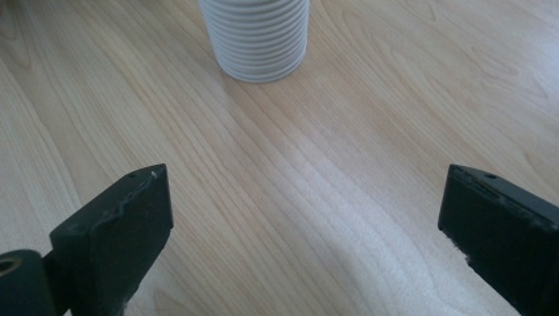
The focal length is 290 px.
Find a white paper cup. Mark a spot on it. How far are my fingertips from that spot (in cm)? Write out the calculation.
Where the fingertips would meet: pixel (301, 174), depth ≈ 11.2 cm
White paper cup: pixel (257, 28), depth ≈ 16.7 cm
Forward = object depth − fingertip depth = 16.7 − 11.2 = 5.5 cm
Right of the fingertips ≈ -2.1 cm
Down from the fingertips ≈ -8.2 cm
Distance = √(forward² + right² + down²) = √(5.5² + (-2.1)² + (-8.2)²) = 10.1 cm
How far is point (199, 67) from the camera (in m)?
0.225
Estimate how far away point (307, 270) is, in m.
0.165
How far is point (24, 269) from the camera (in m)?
0.050
